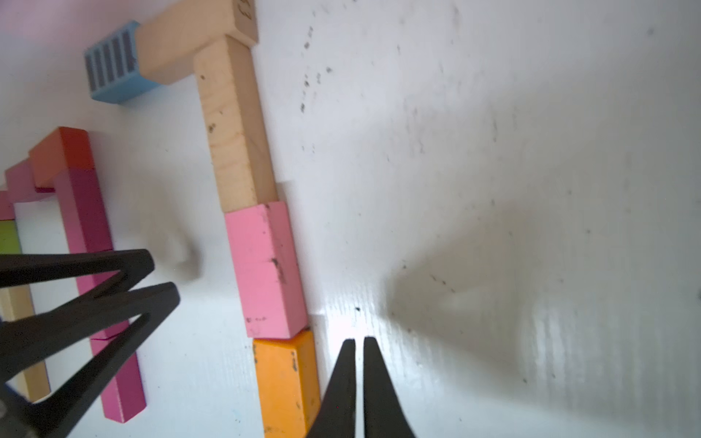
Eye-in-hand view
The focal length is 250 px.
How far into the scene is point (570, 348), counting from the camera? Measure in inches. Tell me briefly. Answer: That's 3.5 inches.
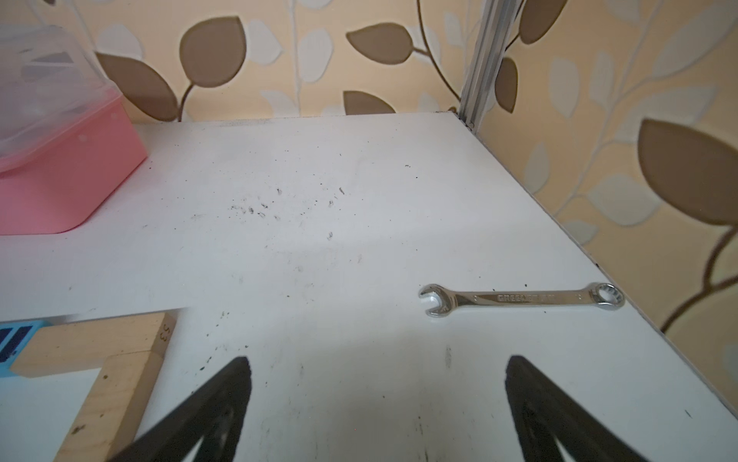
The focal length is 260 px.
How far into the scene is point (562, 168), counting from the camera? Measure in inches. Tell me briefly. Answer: That's 12.0 inches.
